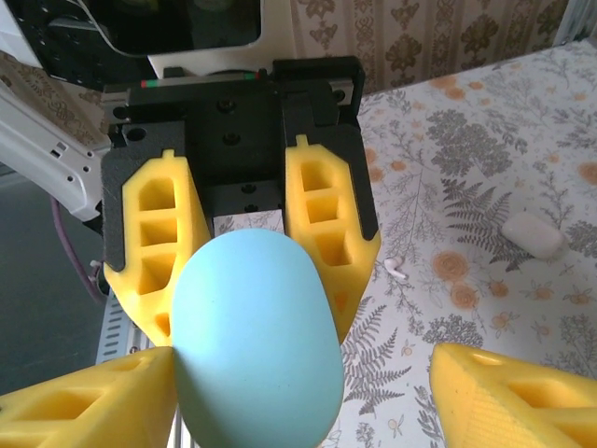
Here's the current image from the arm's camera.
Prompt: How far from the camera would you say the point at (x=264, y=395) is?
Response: 7.8 centimeters.

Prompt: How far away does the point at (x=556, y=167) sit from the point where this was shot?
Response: 48.7 centimeters.

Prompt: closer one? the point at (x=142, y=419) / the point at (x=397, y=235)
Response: The point at (x=142, y=419).

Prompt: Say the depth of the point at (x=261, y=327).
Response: 8.4 centimeters.

